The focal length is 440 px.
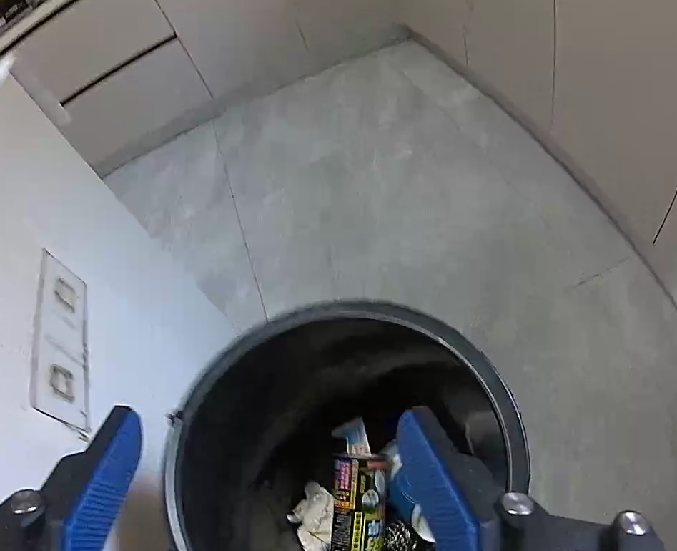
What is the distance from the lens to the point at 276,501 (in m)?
0.374

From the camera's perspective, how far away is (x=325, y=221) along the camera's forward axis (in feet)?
4.168

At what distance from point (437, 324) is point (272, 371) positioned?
13.0 cm

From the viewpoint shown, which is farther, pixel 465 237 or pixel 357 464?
pixel 465 237

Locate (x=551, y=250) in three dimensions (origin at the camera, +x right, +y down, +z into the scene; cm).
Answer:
(55.4, -6.8, 103.9)

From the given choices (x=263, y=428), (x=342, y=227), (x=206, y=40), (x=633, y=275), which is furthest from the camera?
(x=206, y=40)

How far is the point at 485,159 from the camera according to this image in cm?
125.2

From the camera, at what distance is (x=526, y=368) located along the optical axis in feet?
2.955

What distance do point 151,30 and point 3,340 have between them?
1.466 metres

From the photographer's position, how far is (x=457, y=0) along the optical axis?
3.790ft

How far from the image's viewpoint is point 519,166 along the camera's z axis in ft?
3.962

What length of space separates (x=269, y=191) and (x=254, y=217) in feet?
0.369

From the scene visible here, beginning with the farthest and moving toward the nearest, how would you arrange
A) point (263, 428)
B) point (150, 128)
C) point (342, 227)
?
point (150, 128) > point (342, 227) > point (263, 428)

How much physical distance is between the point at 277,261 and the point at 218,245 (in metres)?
0.222

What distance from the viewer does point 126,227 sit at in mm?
625

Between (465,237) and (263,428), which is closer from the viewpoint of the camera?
(263,428)

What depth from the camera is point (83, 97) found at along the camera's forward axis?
1.396 metres

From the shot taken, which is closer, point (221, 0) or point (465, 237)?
point (465, 237)

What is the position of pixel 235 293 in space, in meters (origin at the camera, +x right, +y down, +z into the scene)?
(-0.287, 0.049, 1.205)

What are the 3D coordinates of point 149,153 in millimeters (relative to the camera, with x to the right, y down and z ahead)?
(-802, -541, 1724)

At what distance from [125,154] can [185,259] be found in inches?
29.06

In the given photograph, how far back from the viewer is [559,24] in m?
0.802

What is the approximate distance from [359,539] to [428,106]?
141.3 centimetres
